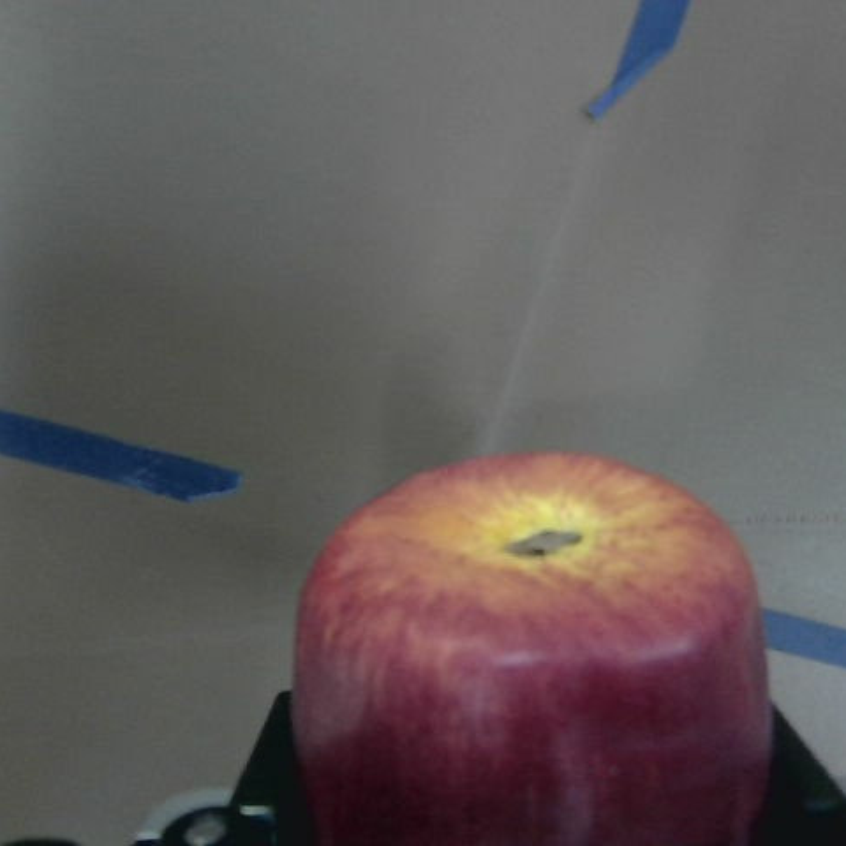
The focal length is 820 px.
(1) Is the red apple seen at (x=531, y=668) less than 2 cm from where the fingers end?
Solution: nope
